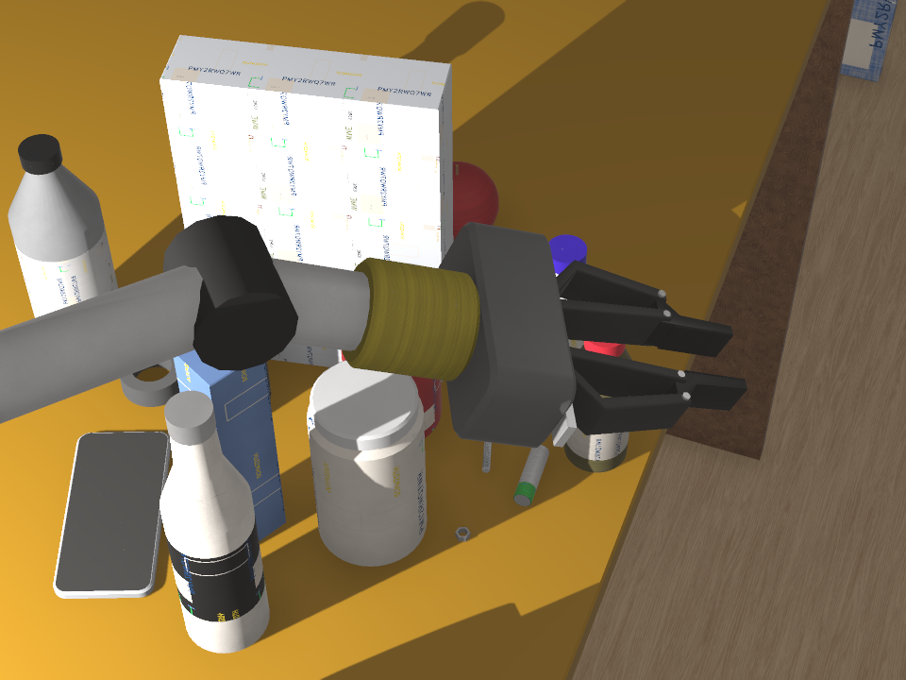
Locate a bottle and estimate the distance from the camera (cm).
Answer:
[211,533], 110.8 cm

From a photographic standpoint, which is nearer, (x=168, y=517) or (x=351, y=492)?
(x=168, y=517)

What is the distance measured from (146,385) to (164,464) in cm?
7.3

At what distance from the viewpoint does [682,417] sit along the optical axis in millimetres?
2490

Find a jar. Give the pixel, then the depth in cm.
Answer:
(368, 464), 116.3 cm

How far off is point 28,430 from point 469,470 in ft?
1.134

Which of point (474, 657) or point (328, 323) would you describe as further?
point (474, 657)

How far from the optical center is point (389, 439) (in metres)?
1.156

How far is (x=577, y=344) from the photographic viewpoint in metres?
1.314

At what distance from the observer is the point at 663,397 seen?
3.139 feet

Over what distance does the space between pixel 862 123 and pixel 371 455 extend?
2030 mm

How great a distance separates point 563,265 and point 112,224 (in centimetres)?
44.4

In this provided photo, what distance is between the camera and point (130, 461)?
131.6 centimetres

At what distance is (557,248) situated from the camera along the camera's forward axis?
1.279m

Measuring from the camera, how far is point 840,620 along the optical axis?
2.313 metres

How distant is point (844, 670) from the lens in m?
2.262

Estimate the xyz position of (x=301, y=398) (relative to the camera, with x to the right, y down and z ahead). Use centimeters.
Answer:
(-12.0, 4.6, 136.7)

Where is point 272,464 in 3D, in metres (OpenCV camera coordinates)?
(-0.128, 0.088, 1.228)

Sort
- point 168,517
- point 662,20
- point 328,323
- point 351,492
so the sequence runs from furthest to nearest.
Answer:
point 662,20
point 351,492
point 168,517
point 328,323
